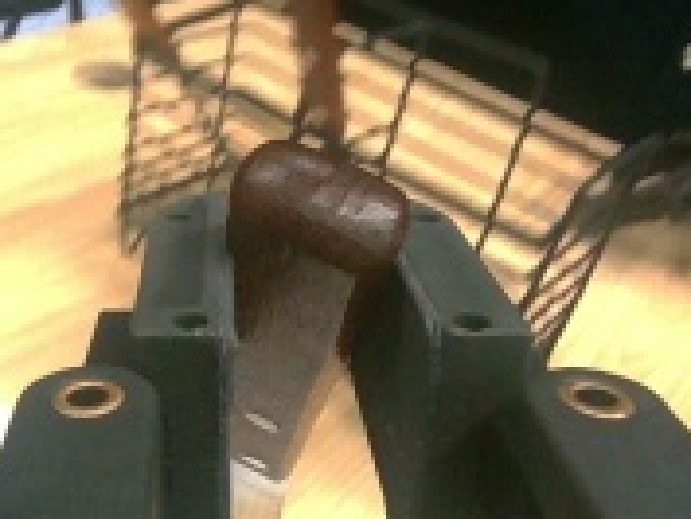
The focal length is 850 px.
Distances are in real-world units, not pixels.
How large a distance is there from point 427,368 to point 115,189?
422mm

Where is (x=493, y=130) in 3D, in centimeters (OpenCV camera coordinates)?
(10.7, -9.6, 64.9)

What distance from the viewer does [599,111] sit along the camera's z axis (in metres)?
1.480

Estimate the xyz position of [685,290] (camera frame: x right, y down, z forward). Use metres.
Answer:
(0.191, 0.017, 0.521)

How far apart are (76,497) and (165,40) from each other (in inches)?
12.60

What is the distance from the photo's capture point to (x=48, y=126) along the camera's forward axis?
514 mm

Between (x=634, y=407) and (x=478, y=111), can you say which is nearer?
(x=634, y=407)

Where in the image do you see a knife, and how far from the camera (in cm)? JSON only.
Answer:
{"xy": [318, 204], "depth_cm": 8.9}

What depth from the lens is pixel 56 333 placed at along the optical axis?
0.372 metres

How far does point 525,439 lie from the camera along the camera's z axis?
7.5 centimetres

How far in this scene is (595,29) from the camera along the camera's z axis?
143.9cm

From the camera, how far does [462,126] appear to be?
642 mm

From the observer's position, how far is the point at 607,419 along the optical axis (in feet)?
0.241

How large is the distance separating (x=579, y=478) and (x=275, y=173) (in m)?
0.042

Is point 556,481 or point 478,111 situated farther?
point 478,111

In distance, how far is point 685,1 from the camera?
4.426 feet

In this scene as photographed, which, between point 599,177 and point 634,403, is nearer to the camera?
point 634,403

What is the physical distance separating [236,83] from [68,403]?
57.3cm
